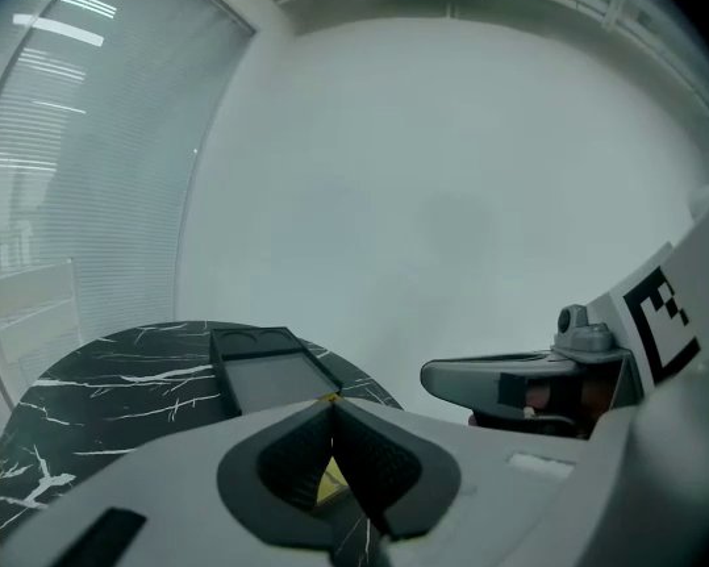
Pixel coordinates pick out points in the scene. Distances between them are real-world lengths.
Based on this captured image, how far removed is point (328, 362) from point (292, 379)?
22.4 cm

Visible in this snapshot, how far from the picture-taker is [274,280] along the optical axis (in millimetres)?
991

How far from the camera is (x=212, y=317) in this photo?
1.163 meters

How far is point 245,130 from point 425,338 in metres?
1.606

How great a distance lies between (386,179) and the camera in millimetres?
798

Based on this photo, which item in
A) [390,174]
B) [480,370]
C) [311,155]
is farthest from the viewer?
[311,155]

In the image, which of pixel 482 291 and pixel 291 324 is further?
pixel 291 324

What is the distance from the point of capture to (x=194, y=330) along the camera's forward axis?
0.469 metres

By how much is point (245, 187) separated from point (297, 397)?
3.982 feet

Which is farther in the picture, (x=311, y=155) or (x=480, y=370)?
(x=311, y=155)

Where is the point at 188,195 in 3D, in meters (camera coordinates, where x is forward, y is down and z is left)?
(0.862, -0.522, 0.923)

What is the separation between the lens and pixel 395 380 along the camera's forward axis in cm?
81.1

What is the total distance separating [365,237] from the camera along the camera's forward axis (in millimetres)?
842

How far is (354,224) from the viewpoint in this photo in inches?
33.55

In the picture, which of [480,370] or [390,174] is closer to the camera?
[480,370]

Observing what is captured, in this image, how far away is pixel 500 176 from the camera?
65.4 centimetres

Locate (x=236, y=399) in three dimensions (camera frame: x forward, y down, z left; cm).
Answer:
(23.5, 17.1, 17.3)

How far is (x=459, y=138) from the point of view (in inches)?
27.23

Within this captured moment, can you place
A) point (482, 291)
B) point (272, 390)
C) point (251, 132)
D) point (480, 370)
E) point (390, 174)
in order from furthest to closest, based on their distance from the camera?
1. point (251, 132)
2. point (390, 174)
3. point (482, 291)
4. point (272, 390)
5. point (480, 370)

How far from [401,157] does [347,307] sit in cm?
69.4

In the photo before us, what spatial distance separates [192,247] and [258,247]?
44.1 cm

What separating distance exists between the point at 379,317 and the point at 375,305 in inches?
2.09

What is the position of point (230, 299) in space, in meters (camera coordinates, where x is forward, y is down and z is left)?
(1.100, 0.092, 0.772)
